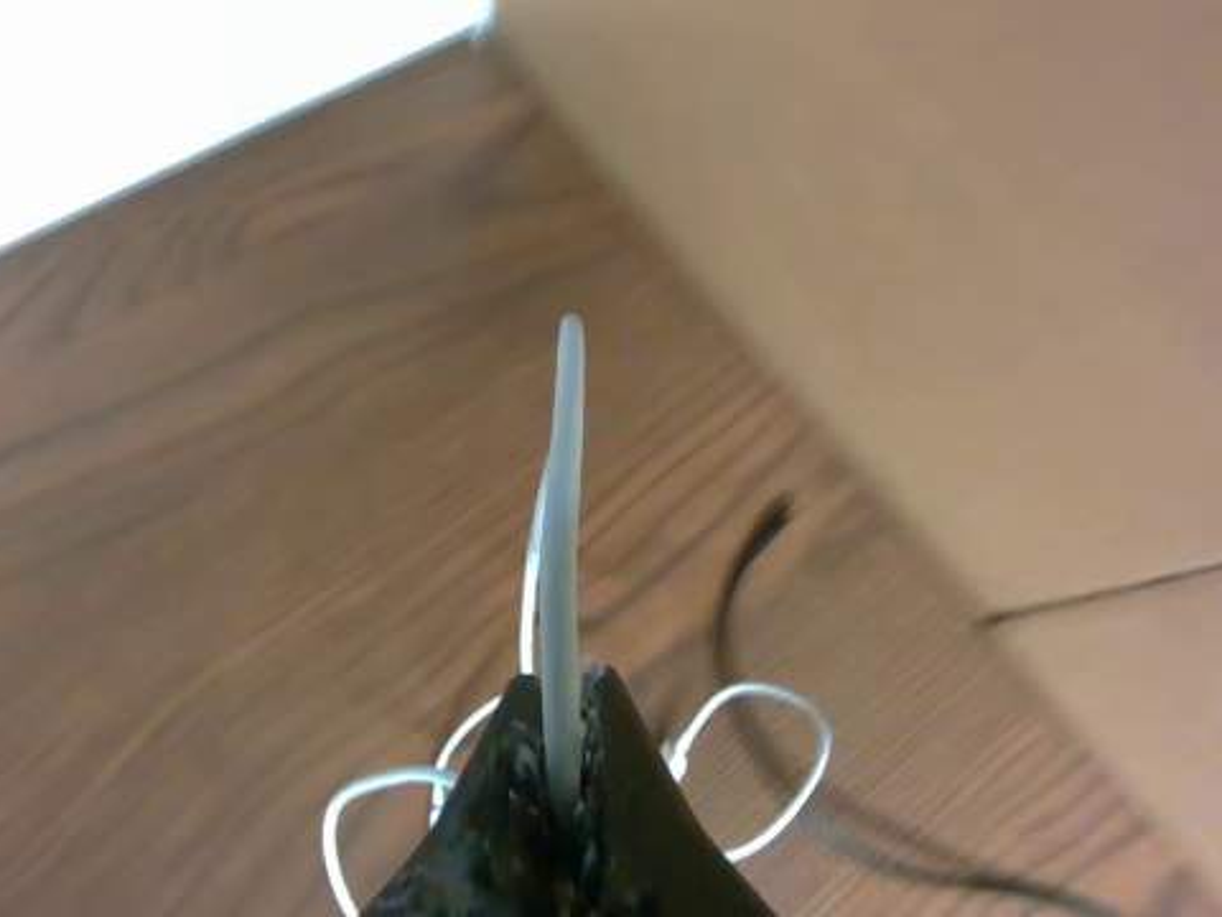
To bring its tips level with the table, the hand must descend 0.260 m.
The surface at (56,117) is 0.060 m above the table.
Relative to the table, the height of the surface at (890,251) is 0.109 m.
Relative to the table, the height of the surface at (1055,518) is 0.082 m.
